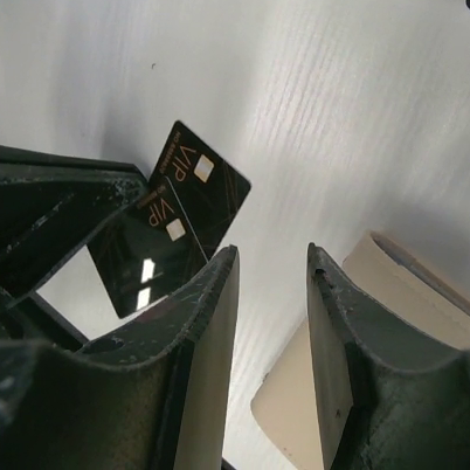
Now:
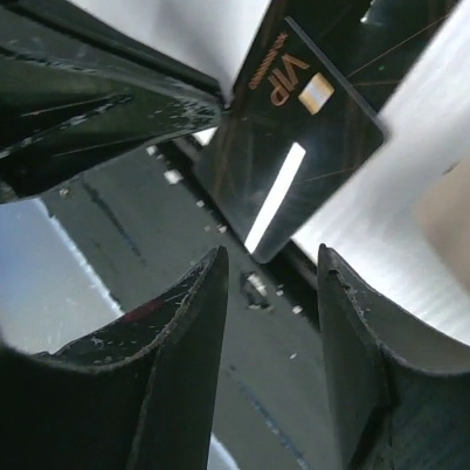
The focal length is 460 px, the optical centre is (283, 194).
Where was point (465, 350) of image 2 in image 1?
on the gripper
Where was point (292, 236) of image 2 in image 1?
hidden
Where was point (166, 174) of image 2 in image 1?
hidden
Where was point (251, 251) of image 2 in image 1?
hidden
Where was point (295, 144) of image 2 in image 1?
hidden
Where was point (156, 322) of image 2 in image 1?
on the gripper
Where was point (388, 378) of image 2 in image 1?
on the gripper
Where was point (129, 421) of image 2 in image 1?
on the gripper
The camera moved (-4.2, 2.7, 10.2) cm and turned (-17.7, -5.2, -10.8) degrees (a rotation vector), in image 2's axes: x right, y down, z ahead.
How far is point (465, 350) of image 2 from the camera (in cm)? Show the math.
In image 1: it moves with the camera, so can't triangulate
Depth ≈ 7.2 cm
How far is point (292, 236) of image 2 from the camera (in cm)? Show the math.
In image 1: hidden, so can't triangulate
Depth ≈ 17.8 cm
